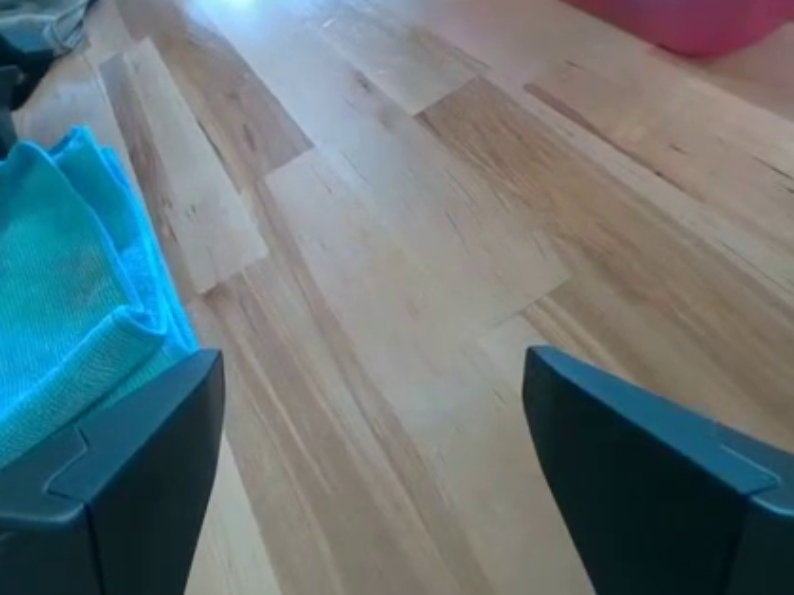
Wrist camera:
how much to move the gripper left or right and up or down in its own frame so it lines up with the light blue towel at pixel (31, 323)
136 mm to the left; 59 mm down

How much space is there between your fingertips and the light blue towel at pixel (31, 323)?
207 mm

